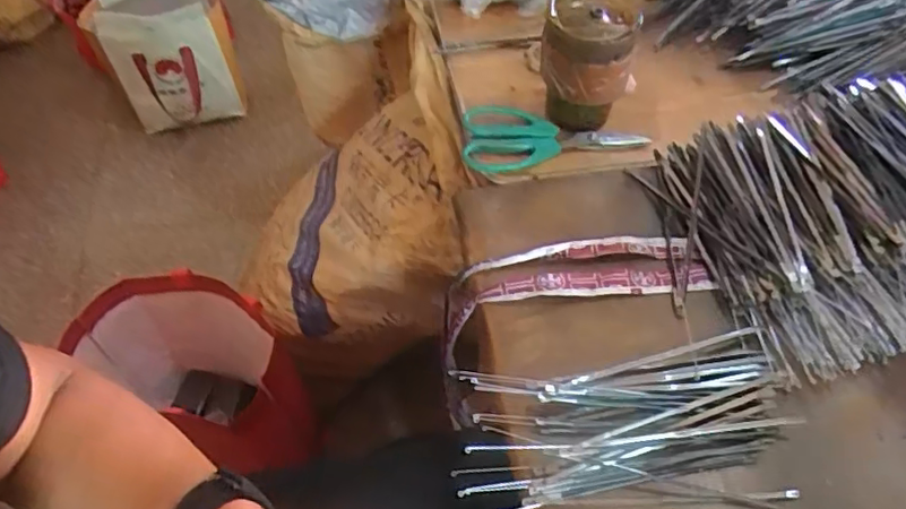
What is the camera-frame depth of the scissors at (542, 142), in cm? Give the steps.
Opposite edges: (464, 141), (650, 141)
Physical size across the view ~ 18.3 cm
Apparent size = 650 - 464 = 186 px
Focal length ~ 650 px
Distance = focal length * physical size / apparent size = 650 * 18.3 / 186 = 64.0 cm
